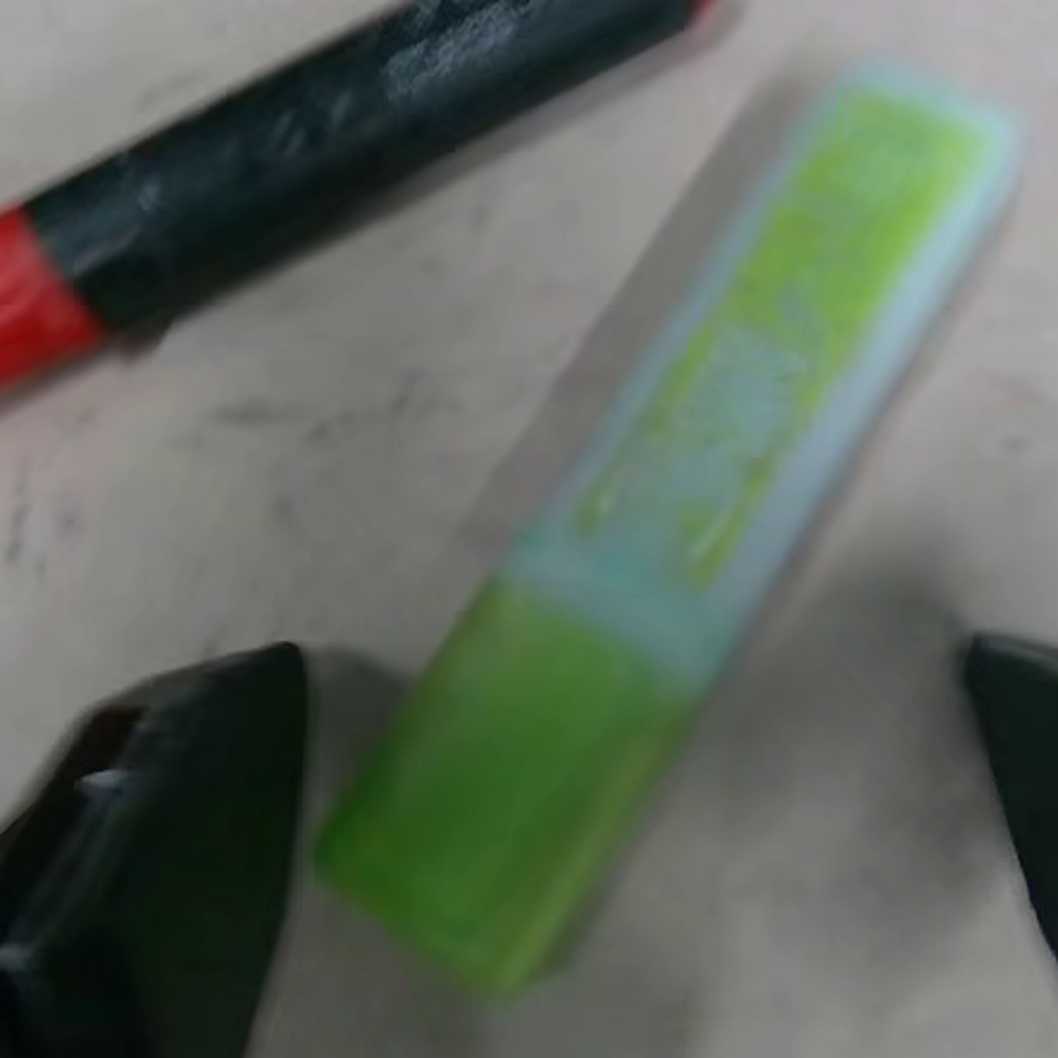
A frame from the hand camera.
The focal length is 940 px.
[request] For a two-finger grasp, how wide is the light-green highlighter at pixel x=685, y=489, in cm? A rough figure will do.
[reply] 2 cm wide.
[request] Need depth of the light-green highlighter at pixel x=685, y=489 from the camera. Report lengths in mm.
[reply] The depth is 96 mm.
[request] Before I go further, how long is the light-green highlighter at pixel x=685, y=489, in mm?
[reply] I'd put the light-green highlighter at pixel x=685, y=489 at 108 mm.
